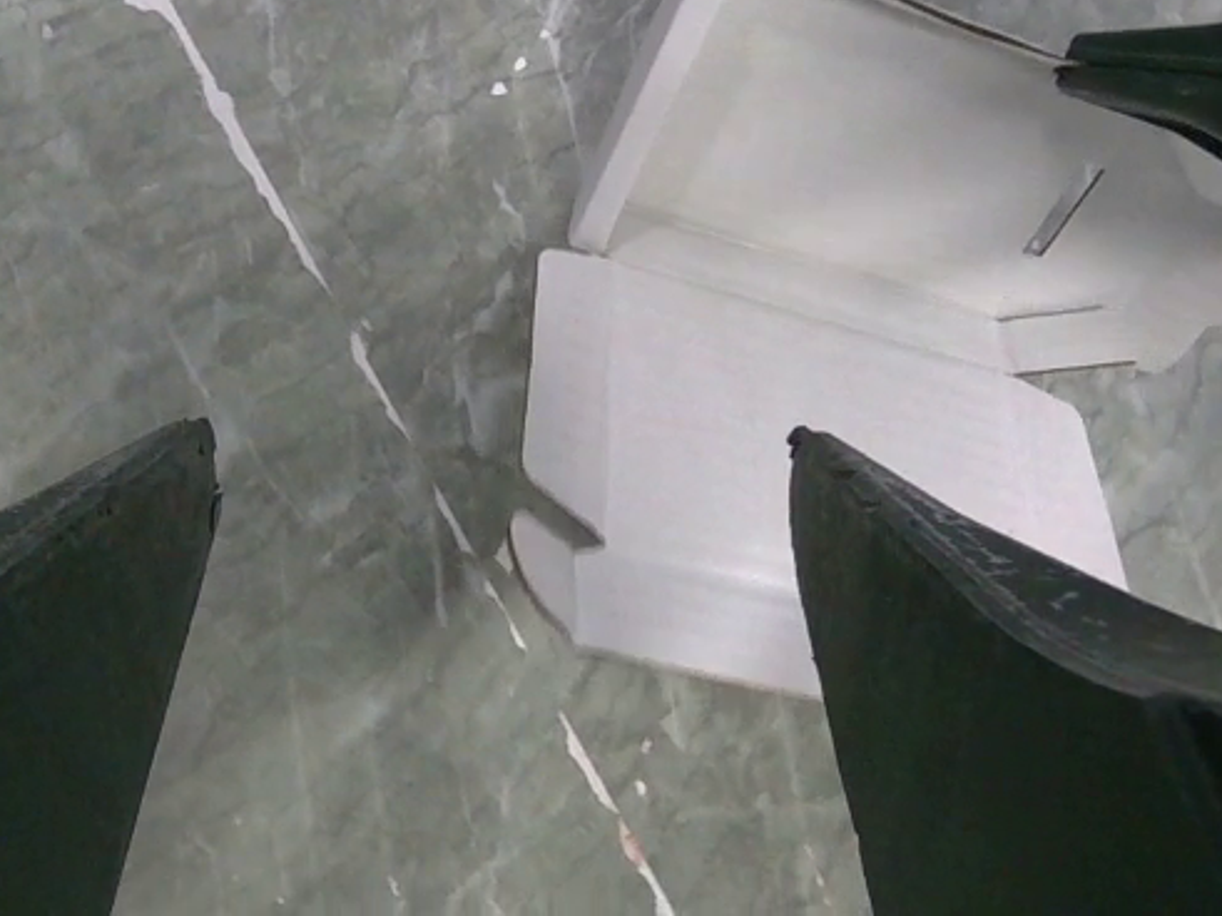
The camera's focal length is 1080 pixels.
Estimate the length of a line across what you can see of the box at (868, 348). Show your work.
Actual size ≈ 15.8 cm
Endpoints: (717, 675), (1012, 40)
Size in pixels = √((1012 - 717)² + (675 - 40)²) = 700 px
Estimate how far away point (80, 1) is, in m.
0.26
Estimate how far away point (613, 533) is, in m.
0.22
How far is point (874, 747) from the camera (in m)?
0.11
